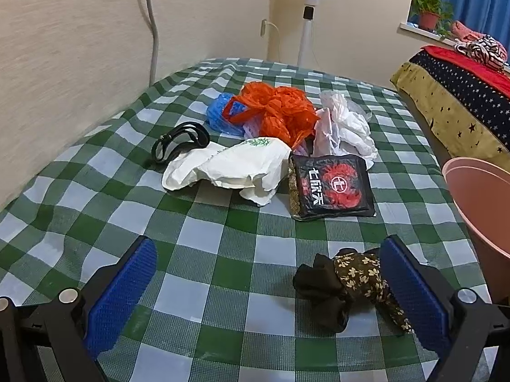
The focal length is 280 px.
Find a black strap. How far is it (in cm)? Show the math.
Location: (178, 144)
Edges: (150, 154), (206, 129)
Size in the image = √((206 - 150)² + (154 - 129)²) = 61 px
Actual size ≈ 6.7 cm
Distance = focal length × actual size / size in the image = 280 × 6.7 / 61 = 30.8 cm
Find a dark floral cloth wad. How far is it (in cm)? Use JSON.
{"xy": [346, 285], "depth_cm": 15.6}
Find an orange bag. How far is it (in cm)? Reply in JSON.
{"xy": [274, 110], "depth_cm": 32.4}
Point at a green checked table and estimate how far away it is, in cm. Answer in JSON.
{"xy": [224, 235], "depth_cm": 22.0}
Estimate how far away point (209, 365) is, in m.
0.130
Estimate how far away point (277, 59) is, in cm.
161.7
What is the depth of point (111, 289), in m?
0.067
